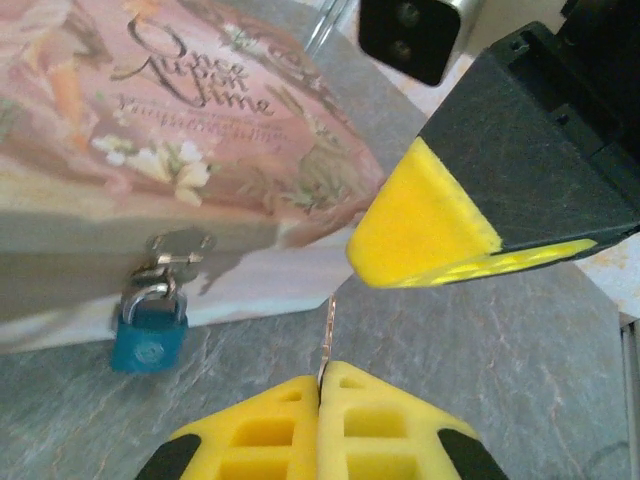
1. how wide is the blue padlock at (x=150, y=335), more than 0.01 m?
Yep.
